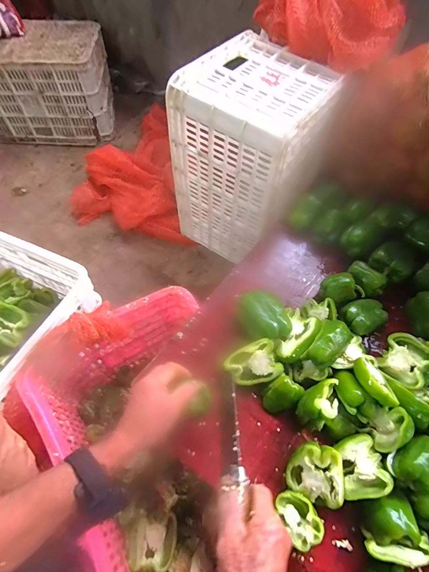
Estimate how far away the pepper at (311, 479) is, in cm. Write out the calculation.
Edge pixels: (315, 441), (315, 504)
Actual size ≈ 9.4 cm
Apparent size = 504 − 441 = 63 px
Focal length ≈ 310 px
Depth = focal length × actual size ÷ apparent size = 310 × 9.4 ÷ 63 = 46.3 cm
